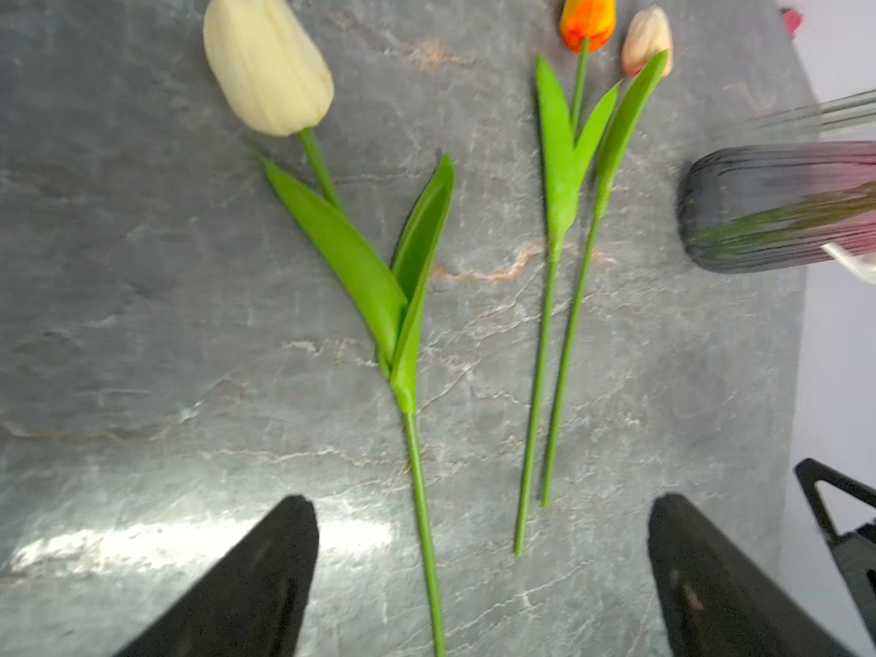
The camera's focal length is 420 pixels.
Prompt: Please say whether the yellow tulip located at (x=264, y=57) appears left or right of the orange tulip located at (x=590, y=7) in the photo.
Response: left

Prompt: Looking at this image, would you say the cream tulip located at (x=648, y=36) sits to the right of the gripper? Reply YES or NO.
Response: YES

Prompt: To get to the orange tulip located at (x=590, y=7), which way along the depth axis does the yellow tulip located at (x=264, y=57) move, closer to the camera or farther from it?
Response: farther

Prompt: In camera depth, does carrying the cream tulip located at (x=648, y=36) to the yellow tulip located at (x=264, y=57) take it farther from the lens or closer to the lens?
Response: closer

